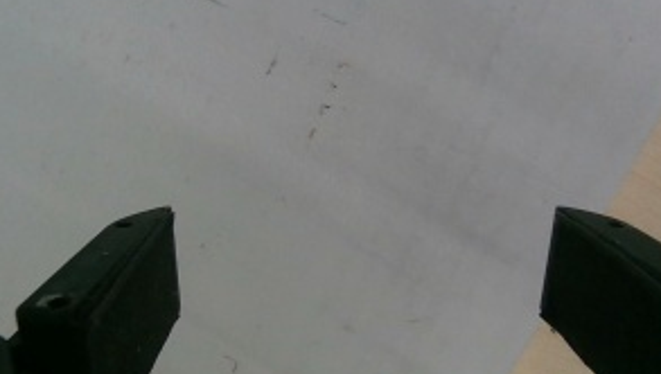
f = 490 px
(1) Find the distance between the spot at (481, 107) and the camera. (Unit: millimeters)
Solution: Roughly 193 millimeters.
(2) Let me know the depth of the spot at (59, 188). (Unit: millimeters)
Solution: Roughly 215 millimeters.
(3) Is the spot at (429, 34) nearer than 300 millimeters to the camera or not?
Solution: Yes.
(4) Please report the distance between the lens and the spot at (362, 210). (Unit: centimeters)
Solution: Roughly 20.0 centimeters.
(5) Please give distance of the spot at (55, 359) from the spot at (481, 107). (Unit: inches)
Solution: Roughly 6.7 inches.
